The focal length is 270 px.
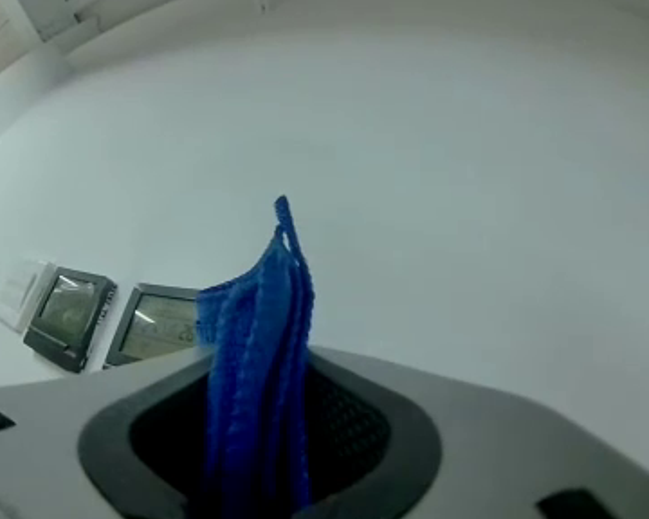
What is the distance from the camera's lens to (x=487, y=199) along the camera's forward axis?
0.629ft

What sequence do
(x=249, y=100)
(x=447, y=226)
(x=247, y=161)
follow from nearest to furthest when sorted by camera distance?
(x=447, y=226) < (x=247, y=161) < (x=249, y=100)

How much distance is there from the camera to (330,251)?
0.192 m

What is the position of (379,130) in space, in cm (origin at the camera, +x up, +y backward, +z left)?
(12.4, -24.7, -5.7)

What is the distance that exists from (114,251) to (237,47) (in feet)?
1.667

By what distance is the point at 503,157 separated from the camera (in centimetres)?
20.5

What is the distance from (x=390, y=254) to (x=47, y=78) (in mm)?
1764

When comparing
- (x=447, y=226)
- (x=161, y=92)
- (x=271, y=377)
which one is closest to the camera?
(x=271, y=377)

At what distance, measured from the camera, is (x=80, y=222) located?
26.0cm

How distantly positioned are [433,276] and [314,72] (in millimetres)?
336

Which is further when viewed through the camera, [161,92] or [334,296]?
[161,92]

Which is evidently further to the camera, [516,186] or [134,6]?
[134,6]

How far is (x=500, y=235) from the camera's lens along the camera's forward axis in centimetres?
17.9

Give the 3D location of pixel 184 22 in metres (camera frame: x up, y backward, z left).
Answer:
(0.891, -0.703, 0.507)

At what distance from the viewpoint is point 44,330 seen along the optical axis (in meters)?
0.177

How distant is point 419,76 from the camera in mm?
290

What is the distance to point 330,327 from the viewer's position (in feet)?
0.551

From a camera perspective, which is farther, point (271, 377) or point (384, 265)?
point (384, 265)

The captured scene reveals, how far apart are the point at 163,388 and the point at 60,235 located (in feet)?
1.167

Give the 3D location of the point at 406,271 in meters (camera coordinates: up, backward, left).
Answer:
(-0.008, -0.179, -0.053)

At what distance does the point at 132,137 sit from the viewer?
0.335 meters

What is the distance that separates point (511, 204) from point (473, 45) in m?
0.316

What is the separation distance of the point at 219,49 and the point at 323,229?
574 millimetres
